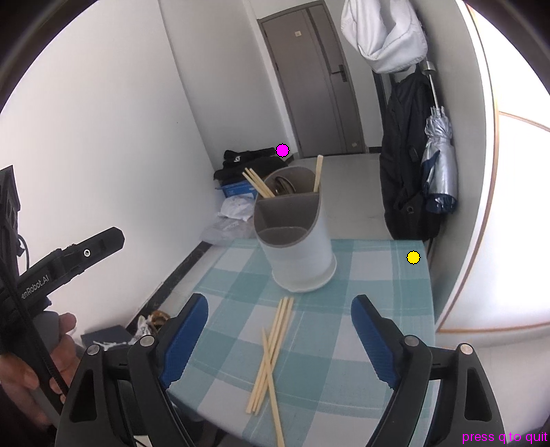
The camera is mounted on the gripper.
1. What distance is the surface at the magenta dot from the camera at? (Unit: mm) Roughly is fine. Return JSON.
{"result_mm": 2350}
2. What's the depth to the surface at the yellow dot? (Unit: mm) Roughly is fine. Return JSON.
{"result_mm": 327}
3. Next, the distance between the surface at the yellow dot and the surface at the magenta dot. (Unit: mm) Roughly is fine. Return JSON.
{"result_mm": 2306}
